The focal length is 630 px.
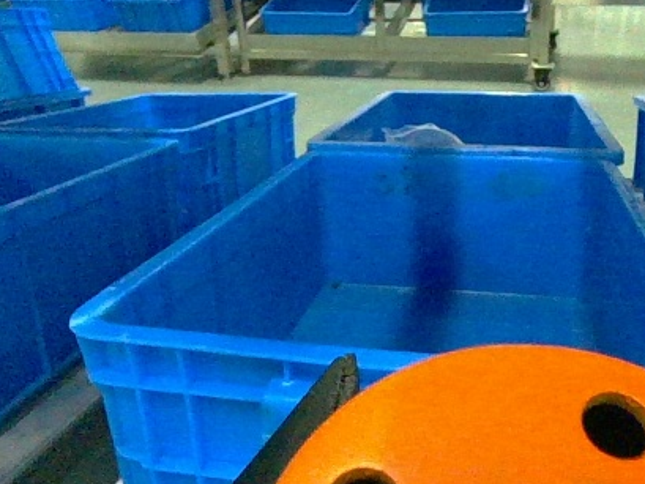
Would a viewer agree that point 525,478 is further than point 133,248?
No

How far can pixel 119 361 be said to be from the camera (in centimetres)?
32.6

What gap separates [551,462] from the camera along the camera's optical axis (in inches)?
2.53

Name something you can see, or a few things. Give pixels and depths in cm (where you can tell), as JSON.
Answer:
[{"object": "orange cap", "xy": [565, 465], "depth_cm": 6.4}, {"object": "large blue crate", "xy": [407, 342]}]

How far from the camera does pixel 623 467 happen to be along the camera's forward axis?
6.3cm

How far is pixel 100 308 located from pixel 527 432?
30.6 cm

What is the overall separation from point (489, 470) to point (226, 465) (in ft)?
0.955

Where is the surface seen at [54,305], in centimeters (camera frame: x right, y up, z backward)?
(-23.6, -5.6, -59.3)

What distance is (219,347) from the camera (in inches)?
11.81

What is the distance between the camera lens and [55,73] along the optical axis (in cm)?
124.0

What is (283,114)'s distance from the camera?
43.62 inches

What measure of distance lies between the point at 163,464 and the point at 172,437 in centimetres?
1.7

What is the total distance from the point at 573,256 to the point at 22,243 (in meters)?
0.524

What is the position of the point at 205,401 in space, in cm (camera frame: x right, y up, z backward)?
(-5.6, -7.8, -32.0)

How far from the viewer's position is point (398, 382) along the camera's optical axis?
0.081 m

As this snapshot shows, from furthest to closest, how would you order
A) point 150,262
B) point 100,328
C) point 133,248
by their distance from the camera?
point 133,248, point 150,262, point 100,328

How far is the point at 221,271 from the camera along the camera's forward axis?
0.474 metres

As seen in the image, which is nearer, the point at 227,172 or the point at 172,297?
the point at 172,297
